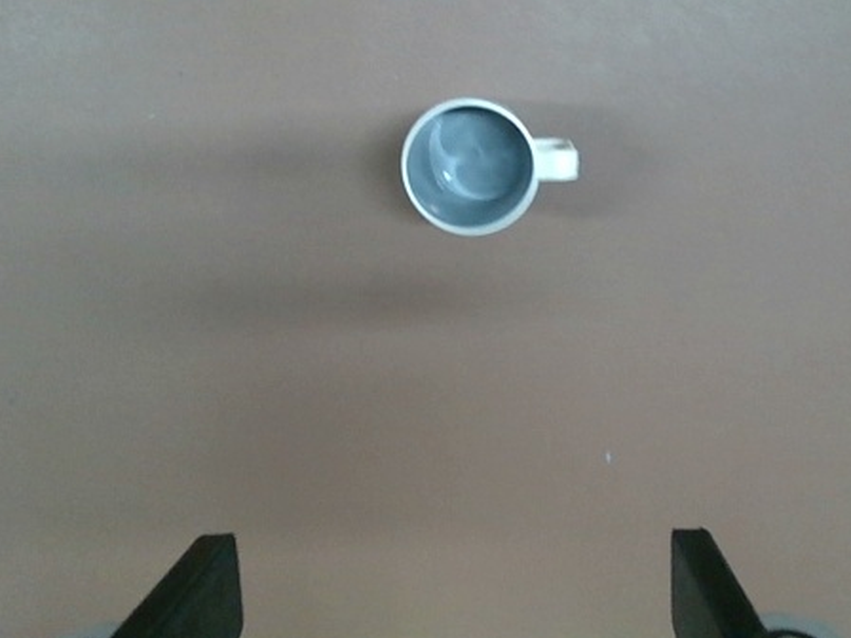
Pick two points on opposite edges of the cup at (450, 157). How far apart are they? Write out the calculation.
Real span ≈ 9.6 cm
Edge pixels: (406, 135), (532, 198)
Span in pixels = √((532 - 406)² + (198 - 135)²) = 141 px
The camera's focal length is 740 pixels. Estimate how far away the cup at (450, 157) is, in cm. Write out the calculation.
Depth = focal length × real span / span in pixels = 740 × 9.6 / 141 = 50.4 cm
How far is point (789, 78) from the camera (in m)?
0.513
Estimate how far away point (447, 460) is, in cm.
60.8
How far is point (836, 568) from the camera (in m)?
0.625
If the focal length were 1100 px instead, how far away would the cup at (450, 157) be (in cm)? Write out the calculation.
Depth = focal length × real span / span in pixels = 1100 × 9.6 / 141 = 74.9 cm
